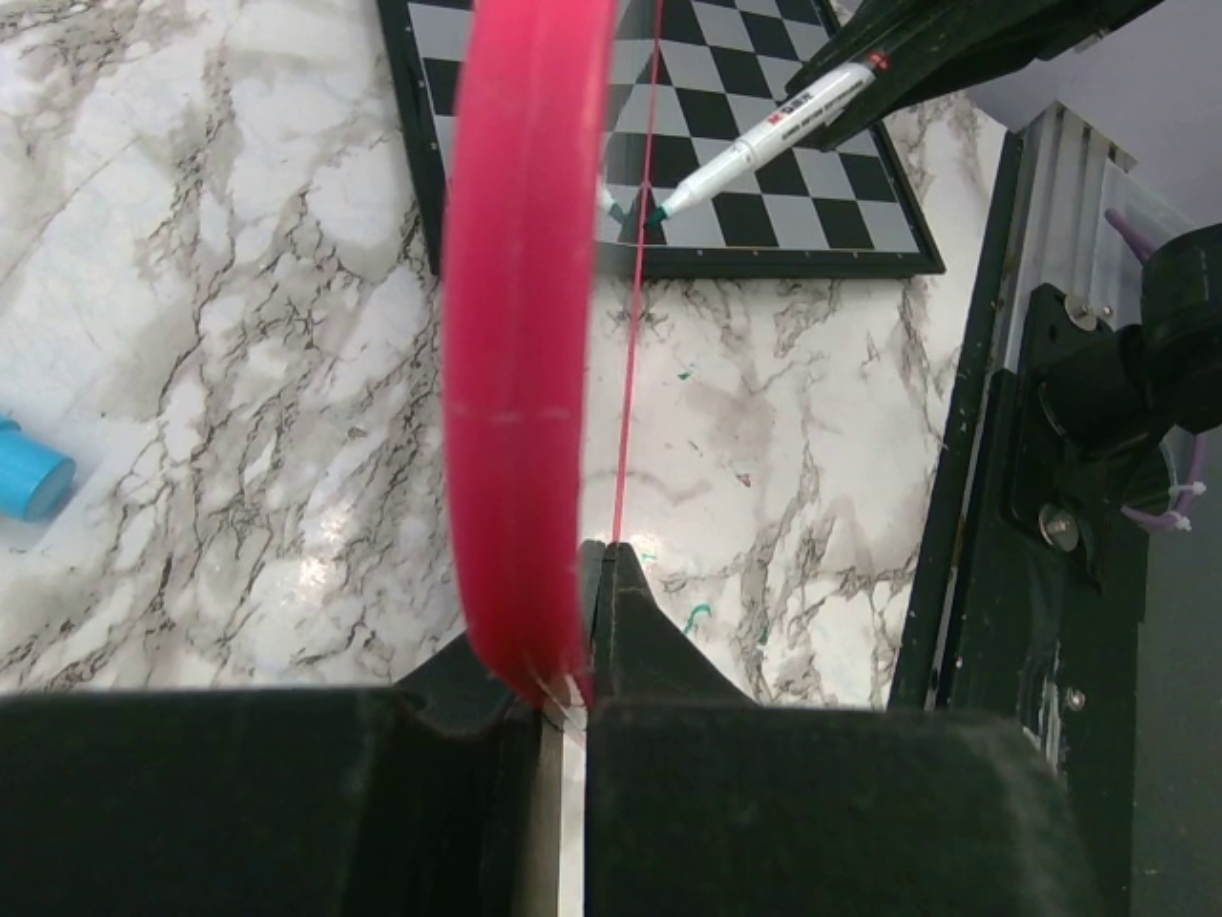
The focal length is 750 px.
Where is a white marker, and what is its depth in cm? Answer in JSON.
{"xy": [833, 90], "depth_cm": 20.3}
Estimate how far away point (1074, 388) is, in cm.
45.1
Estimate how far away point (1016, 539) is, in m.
0.428
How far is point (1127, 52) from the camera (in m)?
0.577
